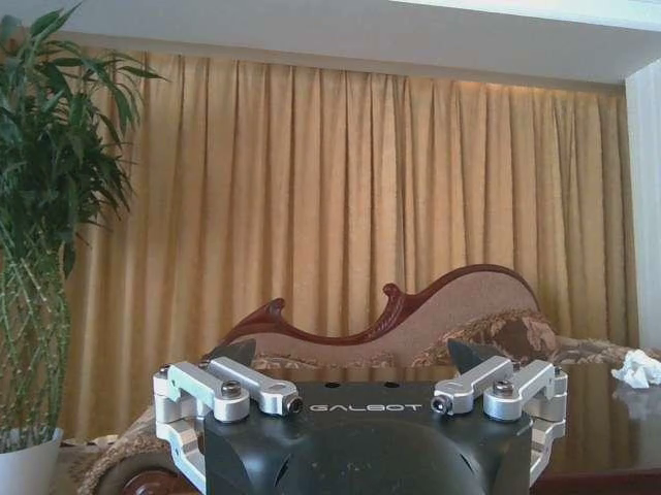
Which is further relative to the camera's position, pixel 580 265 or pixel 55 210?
pixel 580 265

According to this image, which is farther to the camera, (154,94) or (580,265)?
(580,265)

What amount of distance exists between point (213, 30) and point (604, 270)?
2891 mm

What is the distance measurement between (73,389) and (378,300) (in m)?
1.776

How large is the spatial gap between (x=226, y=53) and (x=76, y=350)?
191.2 cm

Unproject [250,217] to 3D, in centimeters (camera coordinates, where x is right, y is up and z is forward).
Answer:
(-49.2, 21.5, 245.9)

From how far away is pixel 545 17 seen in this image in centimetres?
194.2

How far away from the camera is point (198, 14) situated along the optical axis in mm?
1975

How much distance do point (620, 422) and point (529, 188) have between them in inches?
100.57

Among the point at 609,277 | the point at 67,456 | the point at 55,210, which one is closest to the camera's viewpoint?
the point at 55,210

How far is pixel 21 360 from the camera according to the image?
171.3cm

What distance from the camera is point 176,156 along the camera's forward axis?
95.07 inches

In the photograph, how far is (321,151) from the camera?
2563mm

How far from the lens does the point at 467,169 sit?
273.4 centimetres

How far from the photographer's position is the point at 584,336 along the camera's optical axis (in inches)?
108.64

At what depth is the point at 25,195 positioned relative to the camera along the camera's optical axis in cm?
156.1

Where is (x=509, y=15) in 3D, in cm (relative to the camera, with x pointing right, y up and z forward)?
(84.9, 113.2, 192.7)

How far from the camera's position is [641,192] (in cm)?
234.0

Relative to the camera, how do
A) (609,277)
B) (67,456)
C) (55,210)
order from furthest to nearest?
(609,277), (67,456), (55,210)

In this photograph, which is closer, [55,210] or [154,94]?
[55,210]

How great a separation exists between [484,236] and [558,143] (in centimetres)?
85.9

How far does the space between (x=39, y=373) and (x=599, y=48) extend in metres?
3.195

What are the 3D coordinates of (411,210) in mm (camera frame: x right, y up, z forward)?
(513, 269, 2626)
